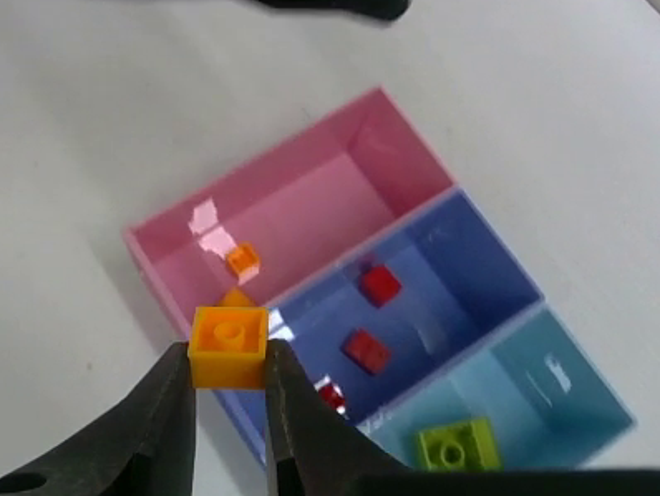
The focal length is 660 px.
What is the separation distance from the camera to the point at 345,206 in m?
0.42

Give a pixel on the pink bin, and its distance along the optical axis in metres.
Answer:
(286, 193), 0.418 metres

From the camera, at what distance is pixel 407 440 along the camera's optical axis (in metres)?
0.38

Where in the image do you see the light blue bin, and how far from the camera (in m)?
(551, 385), 0.382 m

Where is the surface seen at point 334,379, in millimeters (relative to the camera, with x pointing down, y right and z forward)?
(77, 2, 386)

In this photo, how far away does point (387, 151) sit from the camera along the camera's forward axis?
39.8cm

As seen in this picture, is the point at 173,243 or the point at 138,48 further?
the point at 138,48

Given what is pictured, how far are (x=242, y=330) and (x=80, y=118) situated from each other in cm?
33.1

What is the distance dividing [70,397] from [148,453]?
30.9 cm

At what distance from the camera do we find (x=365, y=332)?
388 mm

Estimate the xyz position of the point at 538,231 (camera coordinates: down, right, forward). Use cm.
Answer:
(-1.0, 13.4, 44.4)

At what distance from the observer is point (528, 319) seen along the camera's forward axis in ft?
1.13

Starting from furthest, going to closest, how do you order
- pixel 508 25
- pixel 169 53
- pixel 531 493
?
pixel 508 25 → pixel 169 53 → pixel 531 493

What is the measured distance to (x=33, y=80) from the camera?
416mm

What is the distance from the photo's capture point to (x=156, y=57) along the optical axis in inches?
17.21

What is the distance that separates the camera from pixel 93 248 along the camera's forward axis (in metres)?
0.39

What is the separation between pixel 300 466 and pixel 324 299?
321 mm

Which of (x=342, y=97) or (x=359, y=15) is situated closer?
(x=359, y=15)

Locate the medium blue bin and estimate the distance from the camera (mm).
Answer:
[451,269], 408 mm

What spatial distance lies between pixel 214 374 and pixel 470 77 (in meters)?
0.40
